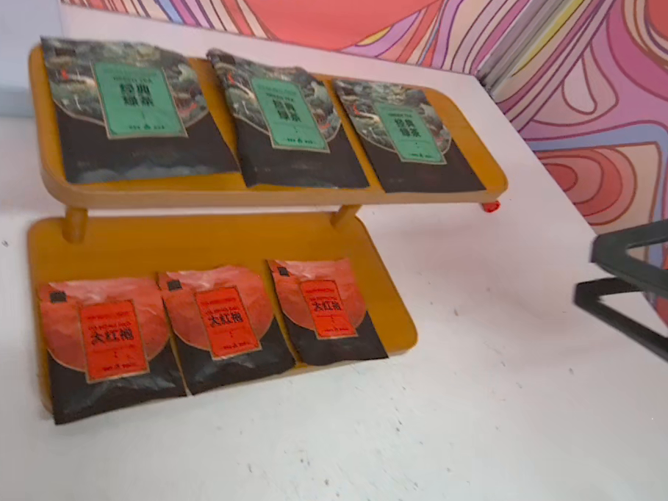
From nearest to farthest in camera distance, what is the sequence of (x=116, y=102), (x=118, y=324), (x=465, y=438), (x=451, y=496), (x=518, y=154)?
1. (x=116, y=102)
2. (x=118, y=324)
3. (x=451, y=496)
4. (x=465, y=438)
5. (x=518, y=154)

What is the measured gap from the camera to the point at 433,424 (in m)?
0.397

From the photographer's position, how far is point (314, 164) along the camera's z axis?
26.3cm

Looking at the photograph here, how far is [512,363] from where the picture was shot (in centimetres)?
48.4

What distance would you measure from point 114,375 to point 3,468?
7.3 cm

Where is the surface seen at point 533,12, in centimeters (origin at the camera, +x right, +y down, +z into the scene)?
(29.4, -34.3, 83.6)

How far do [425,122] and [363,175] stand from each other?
84 millimetres

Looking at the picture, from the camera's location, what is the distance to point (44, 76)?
0.688 feet

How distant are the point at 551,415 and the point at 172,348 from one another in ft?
1.105

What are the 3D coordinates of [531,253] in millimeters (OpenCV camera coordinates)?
(213, 3, 610)

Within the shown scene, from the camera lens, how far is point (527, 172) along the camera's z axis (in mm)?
725

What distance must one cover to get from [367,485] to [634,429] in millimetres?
302

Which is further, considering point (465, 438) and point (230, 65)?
point (465, 438)

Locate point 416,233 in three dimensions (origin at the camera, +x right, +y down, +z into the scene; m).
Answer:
(0.078, -0.016, 0.529)

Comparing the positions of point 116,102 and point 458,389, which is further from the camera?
point 458,389

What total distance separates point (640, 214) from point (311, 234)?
20.31 inches

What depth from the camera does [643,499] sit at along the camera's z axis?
18.22 inches

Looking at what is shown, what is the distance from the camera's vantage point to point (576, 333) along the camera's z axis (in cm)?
55.8

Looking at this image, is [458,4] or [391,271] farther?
[458,4]

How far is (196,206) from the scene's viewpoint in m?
0.224

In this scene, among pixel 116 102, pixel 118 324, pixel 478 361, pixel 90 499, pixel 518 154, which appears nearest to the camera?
pixel 116 102

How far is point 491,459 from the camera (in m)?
0.406
